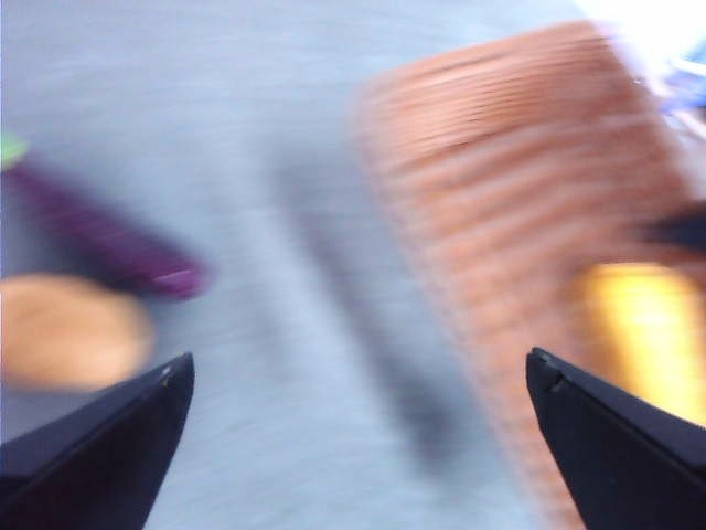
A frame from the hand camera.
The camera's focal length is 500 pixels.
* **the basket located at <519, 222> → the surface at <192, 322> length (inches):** 10.1
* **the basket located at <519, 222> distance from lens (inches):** 15.4
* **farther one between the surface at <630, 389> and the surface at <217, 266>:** surface at <217, 266>
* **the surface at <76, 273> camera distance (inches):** 13.4
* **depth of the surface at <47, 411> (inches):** 11.7
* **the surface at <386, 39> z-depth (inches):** 24.4
